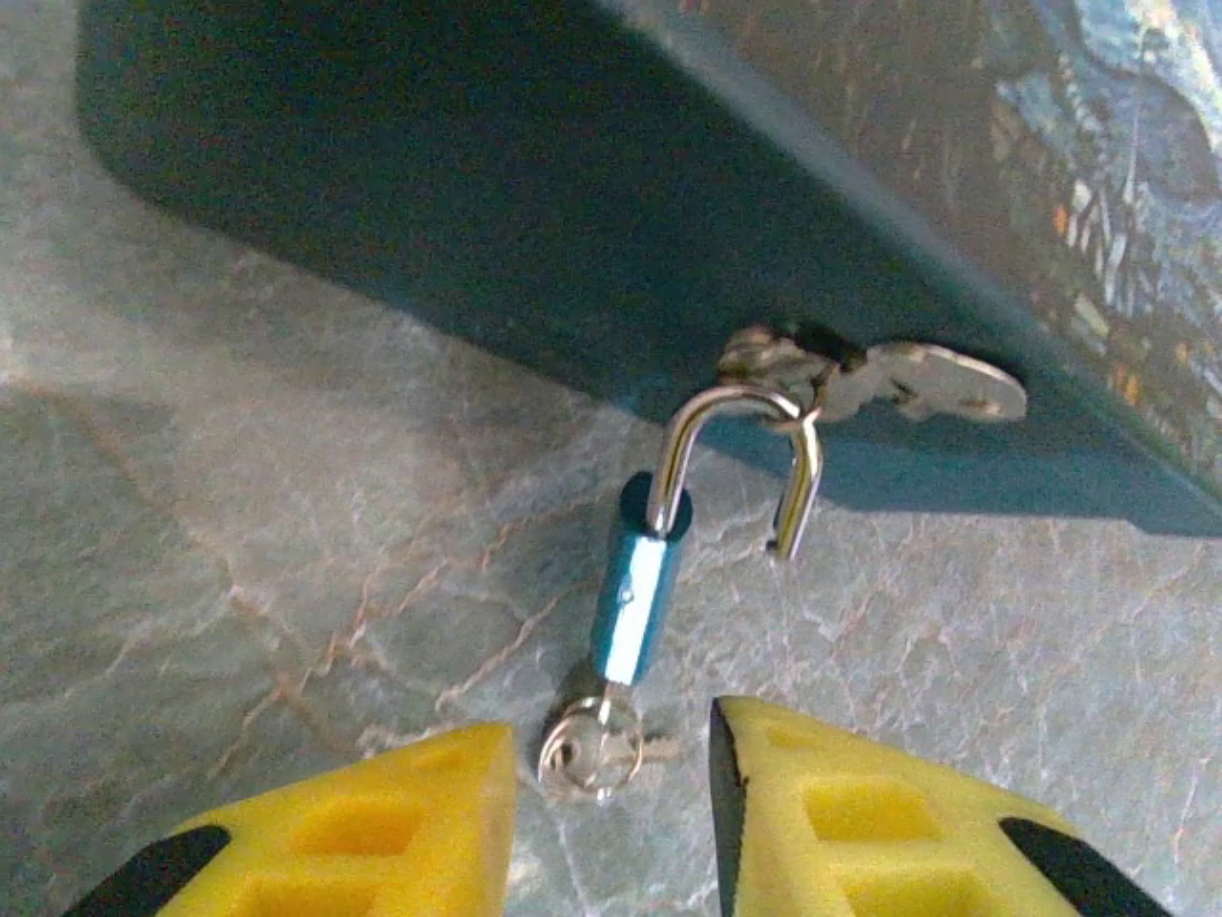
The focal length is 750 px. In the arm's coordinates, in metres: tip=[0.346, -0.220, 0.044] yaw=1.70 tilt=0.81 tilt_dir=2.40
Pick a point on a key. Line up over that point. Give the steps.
Key: at (594, 747)
Where the gripper would land: (487, 687)
Gap right in the image ≈ 0.021 m
Gap up in the image ≈ -0.015 m
Image right, in the arm's axes = (cos(yaw), sin(yaw)) = (cos(1.70), sin(1.70)) = (-0.129, 0.992)
Image up, in the arm's axes = (-sin(yaw), cos(yaw)) = (-0.992, -0.129)
Move = gap right × image right + gap up × image up = 0.021 × (-0.129, 0.992) + (-0.015) × (-0.992, -0.129) = (0.012, 0.023) m
New position = tip + move = (0.346, -0.220) + (0.012, 0.023) = (0.358, -0.197) m
Length of the move = √(0.012² + 0.023²) = 0.026 m
Already lined up (within 0.02 m)? 0.026 ≥ 0.02, so no
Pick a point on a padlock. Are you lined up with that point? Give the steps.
Padlock: at (631, 595)
Where the gripper would land: (487, 687)
Gap right in the image ≈ 0.013 m
Gap up in the image ≈ 0.014 m
Image right, in the arm's axes = (cos(yaw), sin(yaw)) = (cos(1.70), sin(1.70)) = (-0.129, 0.992)
Image up, in the arm's axes = (-sin(yaw), cos(yaw)) = (-0.992, -0.129)
Move = gap right × image right + gap up × image up = 0.013 × (-0.129, 0.992) + 0.014 × (-0.992, -0.129) = (-0.016, 0.011) m
New position = tip + move = (0.346, -0.220) + (-0.016, 0.011) = (0.330, -0.209) m
Length of the move = √((-0.016)² + 0.011²) = 0.019 m
Lined up (within 0.02 m)? 0.019 < 0.02, so yes
